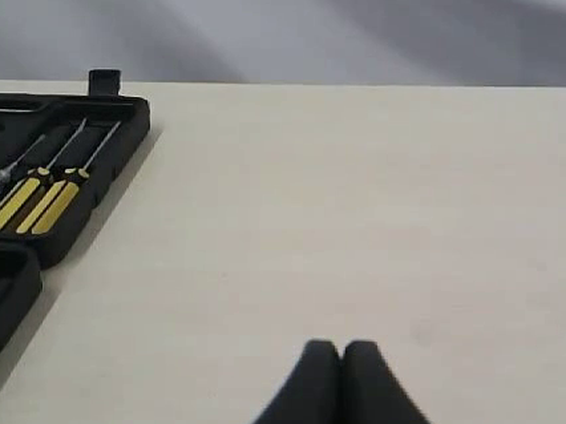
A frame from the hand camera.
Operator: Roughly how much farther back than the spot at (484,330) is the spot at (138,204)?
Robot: ~119mm
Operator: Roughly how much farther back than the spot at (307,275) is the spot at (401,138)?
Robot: ~145mm
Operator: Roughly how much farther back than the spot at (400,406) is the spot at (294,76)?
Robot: ~791mm
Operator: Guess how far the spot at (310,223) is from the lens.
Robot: ~454mm
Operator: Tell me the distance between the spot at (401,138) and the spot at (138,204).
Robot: ~225mm
